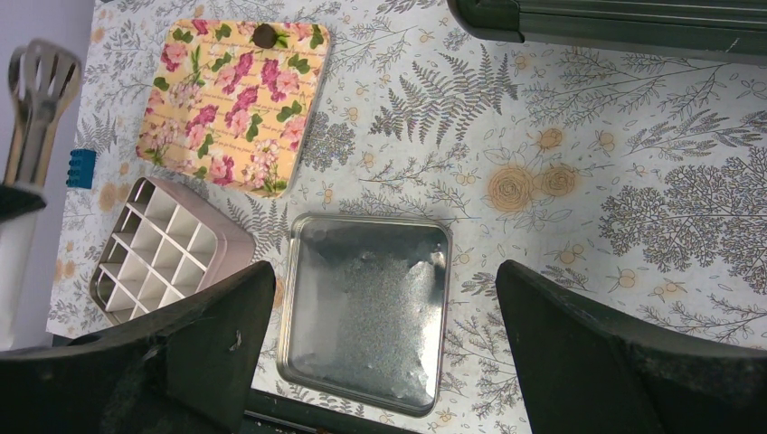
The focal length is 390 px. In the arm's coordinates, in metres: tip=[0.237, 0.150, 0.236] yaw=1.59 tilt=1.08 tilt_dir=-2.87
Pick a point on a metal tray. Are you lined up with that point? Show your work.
Metal tray: at (365, 291)
Where the gripper would land if lowered vertically: (495, 274)
Error right in the image ≈ -0.132 m
Error up in the image ≈ -0.016 m
Image right, in the arm's axes = (cos(yaw), sin(yaw)) = (cos(1.59), sin(1.59)) = (-0.019, 1.000)
Image up, in the arm's axes = (-sin(yaw), cos(yaw)) = (-1.000, -0.019)
Move = error right * image right + error up * image up = -0.132 * (-0.019, 1.000) + (-0.016) * (-1.000, -0.019) = (0.019, -0.132) m
Goal = tip + move = (0.237, 0.150) + (0.019, -0.132) = (0.256, 0.018) m
Distance to move = sqrt(0.019^2 + (-0.132)^2) = 0.133 m
Lined up (within 0.02 m)? 0.133 >= 0.02, so no
